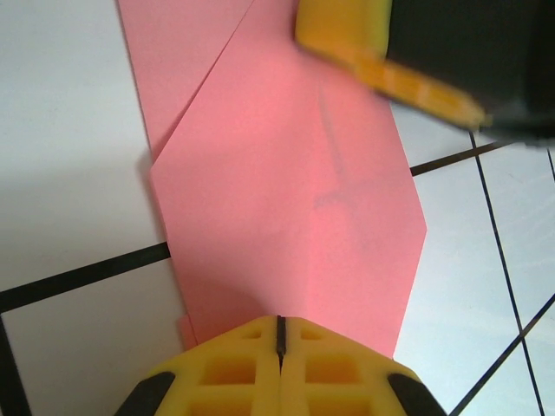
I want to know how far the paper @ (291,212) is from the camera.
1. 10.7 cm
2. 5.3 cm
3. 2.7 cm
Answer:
1
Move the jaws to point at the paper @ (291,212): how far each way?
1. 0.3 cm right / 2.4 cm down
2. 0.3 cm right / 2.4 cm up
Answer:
2
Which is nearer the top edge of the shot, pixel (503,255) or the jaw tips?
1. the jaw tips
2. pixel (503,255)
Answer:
2
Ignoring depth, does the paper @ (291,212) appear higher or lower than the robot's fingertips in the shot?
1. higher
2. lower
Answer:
1
